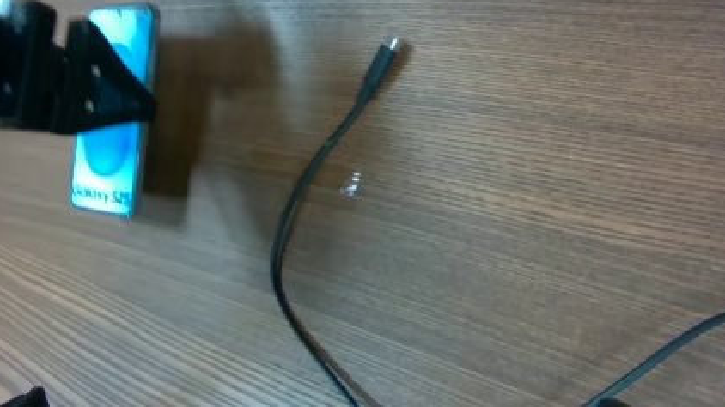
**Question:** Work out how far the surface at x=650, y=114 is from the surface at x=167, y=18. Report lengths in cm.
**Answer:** 32.8 cm.

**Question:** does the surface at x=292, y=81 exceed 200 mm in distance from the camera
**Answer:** Yes.

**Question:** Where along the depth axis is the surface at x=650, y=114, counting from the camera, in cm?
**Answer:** 27.0 cm.

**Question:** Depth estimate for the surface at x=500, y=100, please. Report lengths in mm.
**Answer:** 300 mm.

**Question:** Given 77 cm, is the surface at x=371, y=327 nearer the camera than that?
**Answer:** Yes.

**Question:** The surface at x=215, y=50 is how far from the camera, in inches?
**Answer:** 15.2 in.

